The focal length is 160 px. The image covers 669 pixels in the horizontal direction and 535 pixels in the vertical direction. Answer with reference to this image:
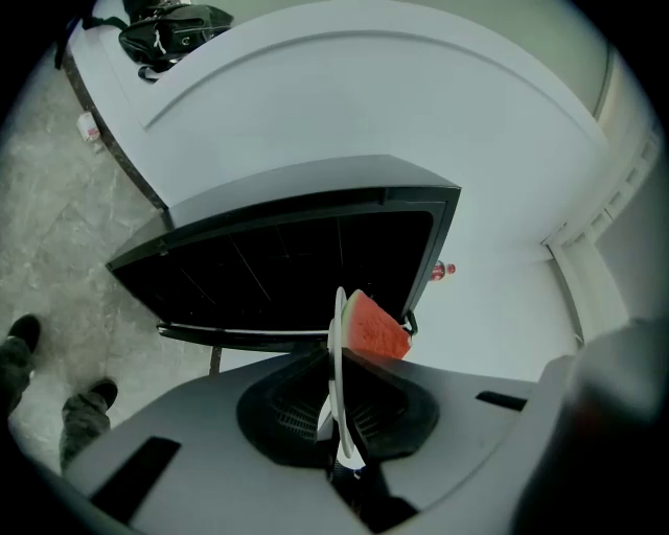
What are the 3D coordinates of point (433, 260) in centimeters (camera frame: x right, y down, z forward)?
(17.6, -1.3, 25.7)

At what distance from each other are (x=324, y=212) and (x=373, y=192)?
0.07 m

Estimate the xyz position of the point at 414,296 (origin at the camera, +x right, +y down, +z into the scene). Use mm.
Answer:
(177, 64, 329)

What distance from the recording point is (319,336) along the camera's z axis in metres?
0.43

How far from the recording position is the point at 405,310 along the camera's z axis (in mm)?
371

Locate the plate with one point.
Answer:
(340, 377)

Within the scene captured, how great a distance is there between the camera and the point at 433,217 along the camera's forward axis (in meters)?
0.20

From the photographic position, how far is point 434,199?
0.599 feet

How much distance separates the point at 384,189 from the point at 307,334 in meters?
0.41

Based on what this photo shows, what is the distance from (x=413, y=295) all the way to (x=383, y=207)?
22.1 centimetres

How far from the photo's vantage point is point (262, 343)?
42.7 centimetres

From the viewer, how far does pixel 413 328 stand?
0.39 metres

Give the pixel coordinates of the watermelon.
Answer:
(375, 328)

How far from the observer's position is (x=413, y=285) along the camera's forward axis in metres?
0.30

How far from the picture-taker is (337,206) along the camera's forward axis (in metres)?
0.20

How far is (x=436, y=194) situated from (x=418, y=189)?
1.10 inches
